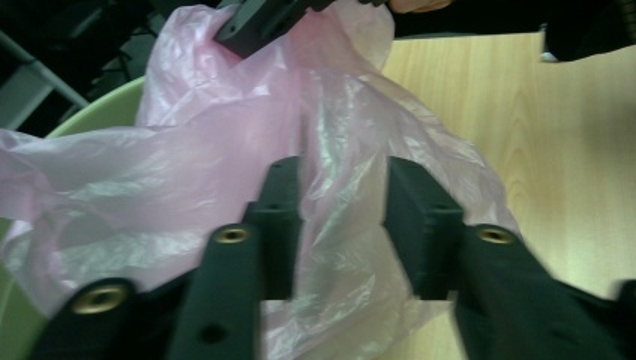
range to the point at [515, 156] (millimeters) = 318
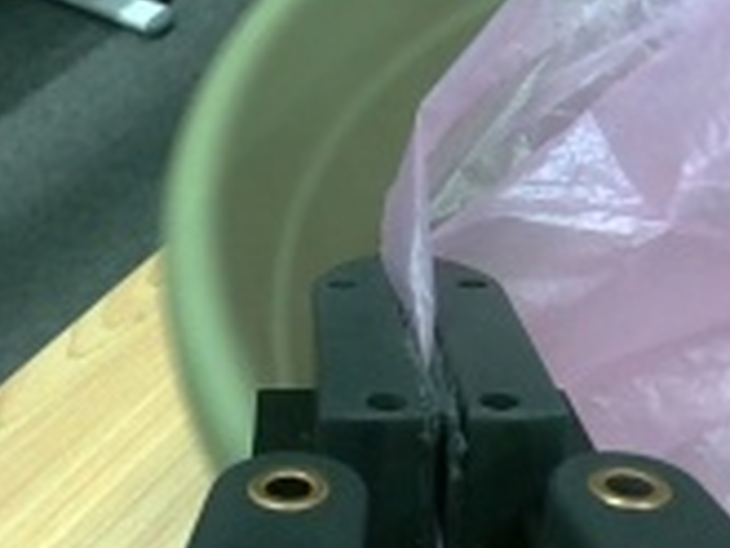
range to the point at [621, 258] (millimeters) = 134
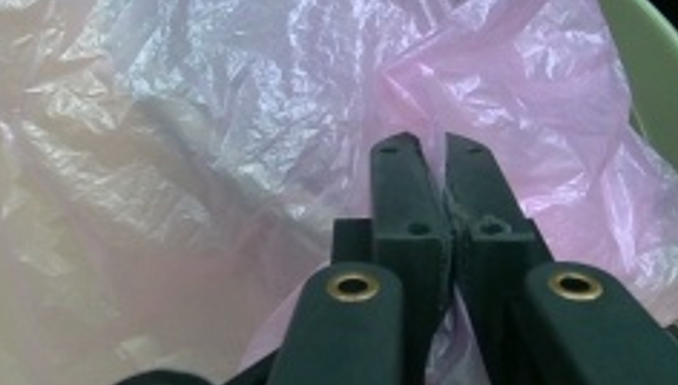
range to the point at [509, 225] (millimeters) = 81
